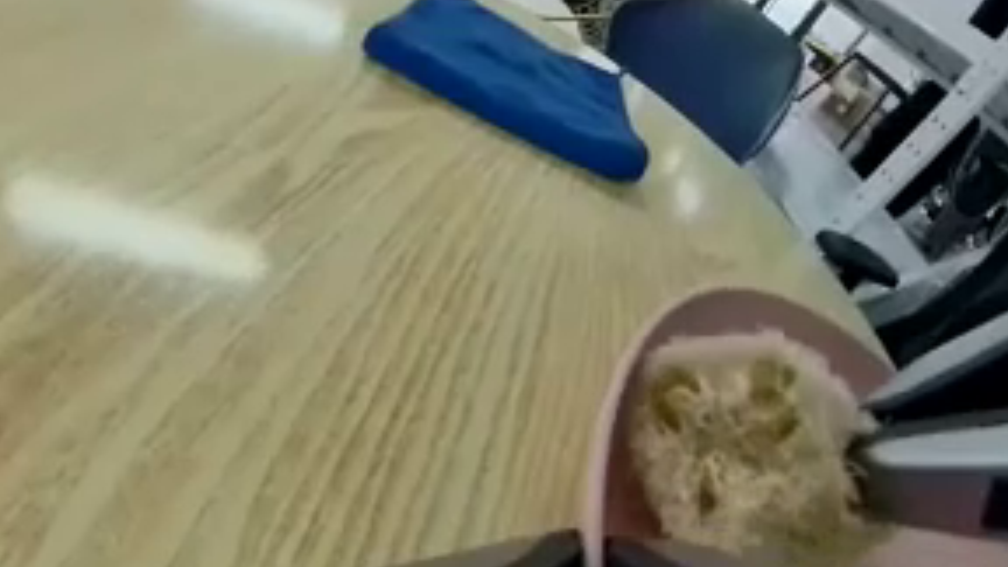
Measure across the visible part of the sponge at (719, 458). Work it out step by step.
Physical size ~ 5.8 cm
Endpoints: (633, 464), (846, 450)
Apparent size = sqrt((846 - 633)**2 + (464 - 450)**2) = 213 px
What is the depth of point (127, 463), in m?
0.086
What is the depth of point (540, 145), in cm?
26.6
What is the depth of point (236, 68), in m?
0.182
